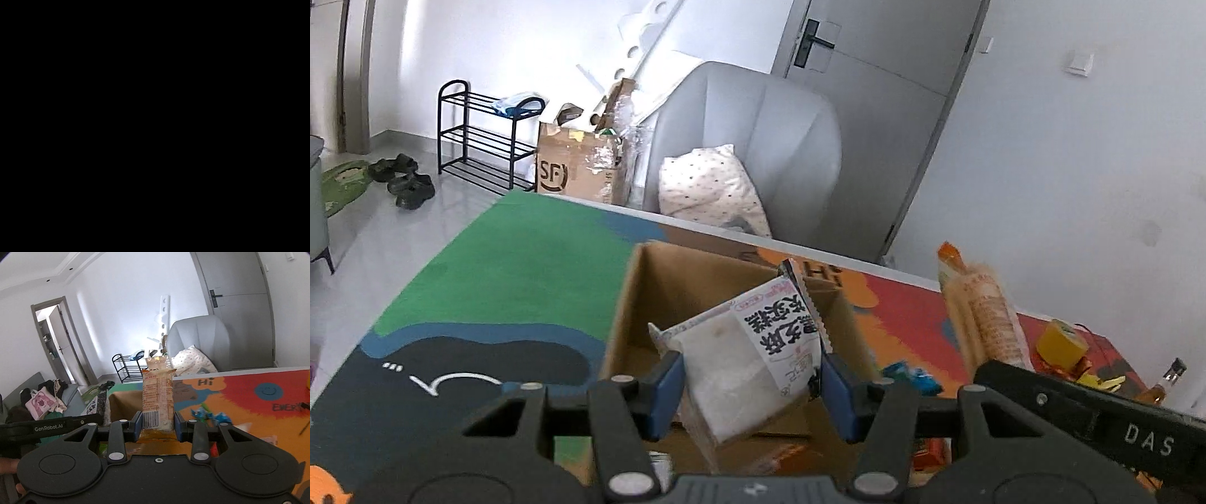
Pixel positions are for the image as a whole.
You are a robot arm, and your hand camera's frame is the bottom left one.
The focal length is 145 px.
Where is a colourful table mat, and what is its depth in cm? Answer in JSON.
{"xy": [242, 399], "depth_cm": 34.1}
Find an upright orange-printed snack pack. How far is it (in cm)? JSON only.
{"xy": [158, 400], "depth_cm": 14.2}
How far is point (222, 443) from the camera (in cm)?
7.2
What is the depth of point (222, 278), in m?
1.286
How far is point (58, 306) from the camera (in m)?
2.152
